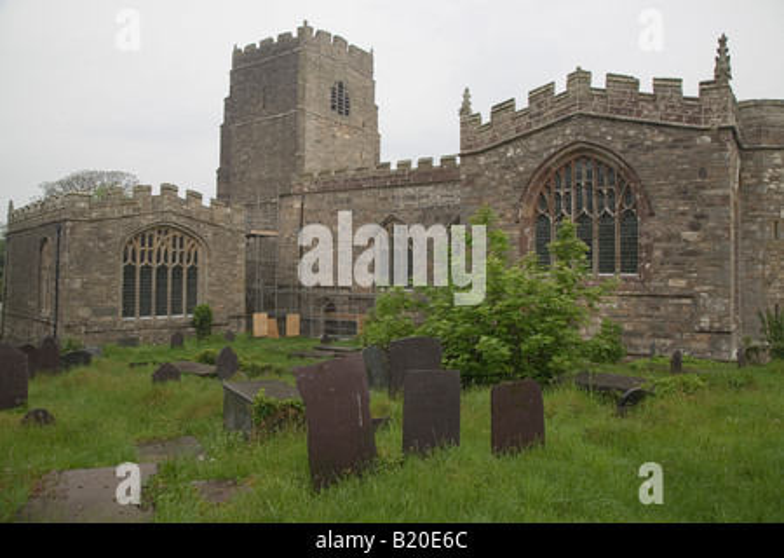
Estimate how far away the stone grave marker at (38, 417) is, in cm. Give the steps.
Edges: (22, 419), (55, 419)
Physical span parallel to the image plane ≈ 37.8 cm
Span in the image = 55 - 22 = 33 px
Focal length ≈ 550 px
Depth = focal length × physical span / span in the image = 550 × 37.8 / 33 = 630.0 cm
